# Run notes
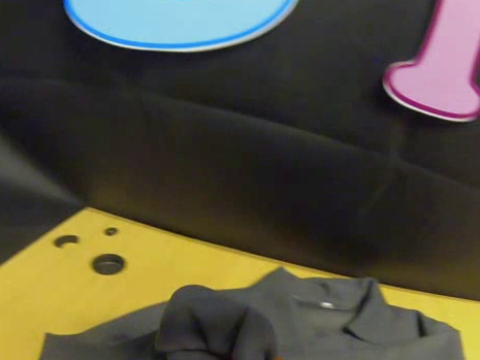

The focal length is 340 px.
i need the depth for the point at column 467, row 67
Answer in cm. 27.4 centimetres
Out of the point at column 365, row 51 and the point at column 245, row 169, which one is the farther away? the point at column 245, row 169
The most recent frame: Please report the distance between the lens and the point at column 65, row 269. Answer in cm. 43.2 centimetres
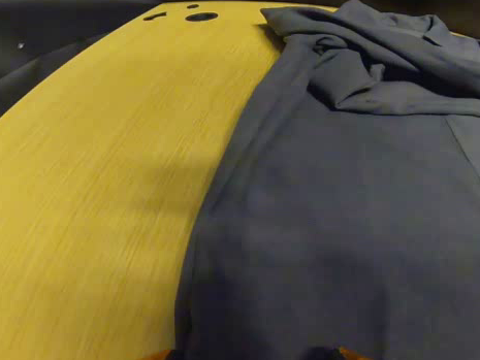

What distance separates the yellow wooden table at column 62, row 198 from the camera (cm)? 21.2 centimetres
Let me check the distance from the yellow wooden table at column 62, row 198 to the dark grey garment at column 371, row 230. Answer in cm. 20.7 centimetres
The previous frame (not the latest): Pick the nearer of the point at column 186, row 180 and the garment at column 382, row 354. the garment at column 382, row 354
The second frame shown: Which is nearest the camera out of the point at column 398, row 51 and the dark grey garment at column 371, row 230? the dark grey garment at column 371, row 230
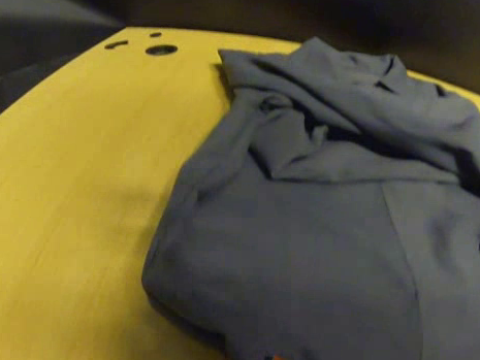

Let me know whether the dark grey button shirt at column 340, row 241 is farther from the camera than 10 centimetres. yes
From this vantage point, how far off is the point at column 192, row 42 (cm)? 53.9 centimetres
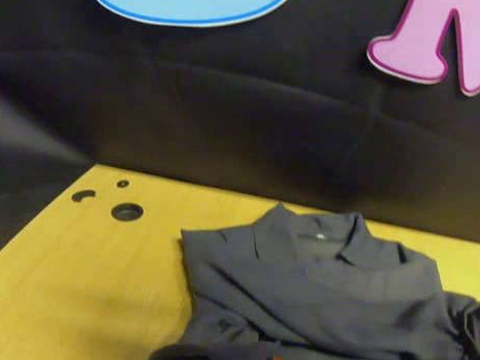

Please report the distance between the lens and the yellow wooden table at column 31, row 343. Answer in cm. 26.3 centimetres
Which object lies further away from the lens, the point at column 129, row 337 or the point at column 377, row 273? the point at column 377, row 273
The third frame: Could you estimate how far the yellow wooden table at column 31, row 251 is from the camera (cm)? 21.3 centimetres
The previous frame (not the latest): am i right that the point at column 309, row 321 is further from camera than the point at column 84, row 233 no
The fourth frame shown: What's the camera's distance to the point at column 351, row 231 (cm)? 54.7 centimetres
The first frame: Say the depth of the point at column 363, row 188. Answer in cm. 38.8 centimetres
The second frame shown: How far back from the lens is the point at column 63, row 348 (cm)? 13.2 centimetres
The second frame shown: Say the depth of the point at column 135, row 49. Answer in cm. 40.4 centimetres
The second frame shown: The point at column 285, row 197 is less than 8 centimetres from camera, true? no
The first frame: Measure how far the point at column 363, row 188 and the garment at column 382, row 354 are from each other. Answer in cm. 23.4 centimetres
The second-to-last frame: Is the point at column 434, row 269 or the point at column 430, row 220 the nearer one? the point at column 434, row 269
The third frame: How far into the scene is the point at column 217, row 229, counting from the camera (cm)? 24.1 centimetres
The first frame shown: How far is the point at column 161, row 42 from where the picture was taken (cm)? 34.4 centimetres
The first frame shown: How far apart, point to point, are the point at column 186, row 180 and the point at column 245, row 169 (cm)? 9.0 centimetres
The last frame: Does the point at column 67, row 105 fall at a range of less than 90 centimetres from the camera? yes
